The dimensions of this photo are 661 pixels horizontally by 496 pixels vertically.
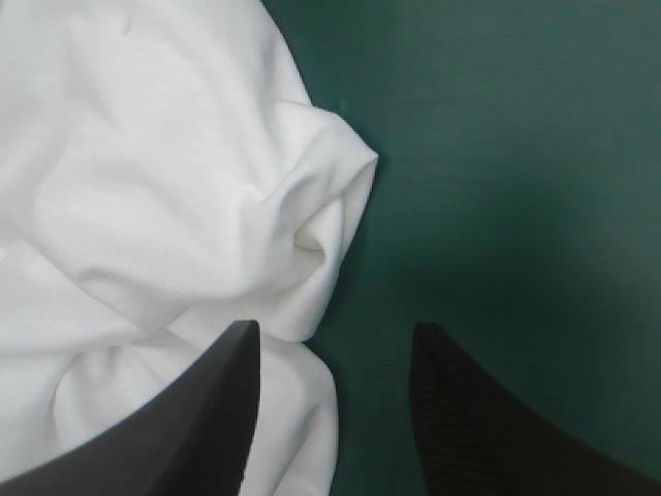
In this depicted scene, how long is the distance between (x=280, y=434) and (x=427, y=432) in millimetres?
83

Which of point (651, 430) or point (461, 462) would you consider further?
point (651, 430)

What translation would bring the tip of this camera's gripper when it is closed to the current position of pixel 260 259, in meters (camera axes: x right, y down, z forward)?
(-0.024, -0.020, 0.049)

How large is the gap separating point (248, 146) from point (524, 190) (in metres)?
0.094

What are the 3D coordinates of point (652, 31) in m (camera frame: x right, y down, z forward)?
(0.098, -0.058, 0.156)

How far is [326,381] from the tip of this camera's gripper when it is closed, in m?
0.063

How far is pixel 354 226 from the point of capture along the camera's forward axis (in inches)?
7.52

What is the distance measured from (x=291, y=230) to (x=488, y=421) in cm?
10.5

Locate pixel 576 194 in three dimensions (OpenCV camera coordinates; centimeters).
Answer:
(8.0, -0.9, 16.7)

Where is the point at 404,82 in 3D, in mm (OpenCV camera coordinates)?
(27, -51, 184)

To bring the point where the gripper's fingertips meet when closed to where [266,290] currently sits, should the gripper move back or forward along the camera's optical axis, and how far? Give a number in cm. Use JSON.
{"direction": "forward", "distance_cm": 5.4}

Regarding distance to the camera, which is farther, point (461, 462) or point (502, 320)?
point (502, 320)

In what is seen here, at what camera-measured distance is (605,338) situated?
0.547ft

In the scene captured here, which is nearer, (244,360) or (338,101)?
(244,360)

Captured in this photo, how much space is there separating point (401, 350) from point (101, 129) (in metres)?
0.137

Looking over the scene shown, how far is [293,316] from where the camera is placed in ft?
0.591

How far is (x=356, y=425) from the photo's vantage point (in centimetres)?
19.9

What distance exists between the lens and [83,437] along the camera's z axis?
202 millimetres

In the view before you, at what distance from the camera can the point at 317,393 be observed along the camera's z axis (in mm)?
176

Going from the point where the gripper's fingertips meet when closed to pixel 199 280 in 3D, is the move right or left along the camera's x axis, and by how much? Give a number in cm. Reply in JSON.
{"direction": "left", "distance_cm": 4.6}

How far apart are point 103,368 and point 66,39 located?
0.130 meters

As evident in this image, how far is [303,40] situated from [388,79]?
38 millimetres

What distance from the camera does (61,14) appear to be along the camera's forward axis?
192 millimetres

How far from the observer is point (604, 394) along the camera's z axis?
16.8 centimetres

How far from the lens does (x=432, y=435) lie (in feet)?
0.330
